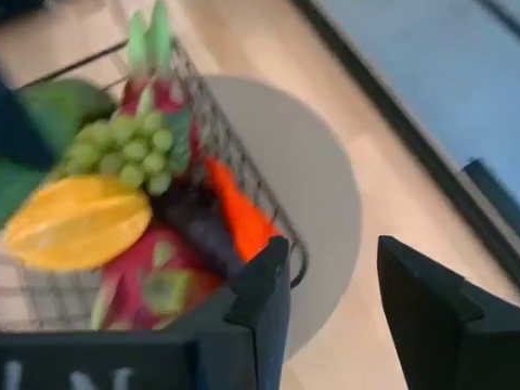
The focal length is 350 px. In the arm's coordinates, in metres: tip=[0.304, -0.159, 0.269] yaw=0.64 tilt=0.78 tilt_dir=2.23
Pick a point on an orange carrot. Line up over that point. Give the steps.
Orange carrot: pixel (235, 212)
Where the gripper would land: (310, 321)
Error right in the picture ≈ -0.066 m
Error up in the picture ≈ 0.080 m
Picture right, in the arm's axes = (cos(yaw), sin(yaw)) = (cos(0.64), sin(0.64)) = (0.802, 0.597)
Picture up, in the arm's axes = (-sin(yaw), cos(yaw)) = (-0.597, 0.802)
Move = error right × picture right + error up × picture up = -0.066 × (0.802, 0.597) + 0.080 × (-0.597, 0.802) = (-0.101, 0.025) m
New position = tip + move = (0.304, -0.159) + (-0.101, 0.025) = (0.203, -0.134) m
Length of the move = √((-0.101)² + 0.025²) = 0.104 m
Lined up already (within 0.02 m)? 0.104 ≥ 0.02, so no
